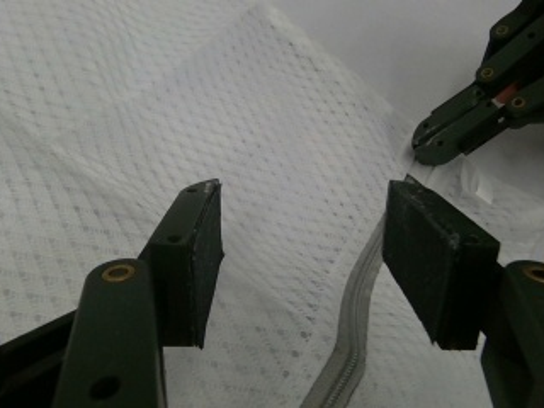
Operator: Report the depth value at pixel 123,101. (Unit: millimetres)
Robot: 159 millimetres
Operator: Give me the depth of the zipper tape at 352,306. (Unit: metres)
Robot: 0.158 metres
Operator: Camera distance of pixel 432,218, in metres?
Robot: 0.083 metres
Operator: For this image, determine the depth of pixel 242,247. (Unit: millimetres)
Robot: 152 millimetres
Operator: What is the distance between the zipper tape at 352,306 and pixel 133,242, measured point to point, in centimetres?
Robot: 9.4 centimetres
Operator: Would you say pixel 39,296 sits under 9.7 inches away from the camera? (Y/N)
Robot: Y
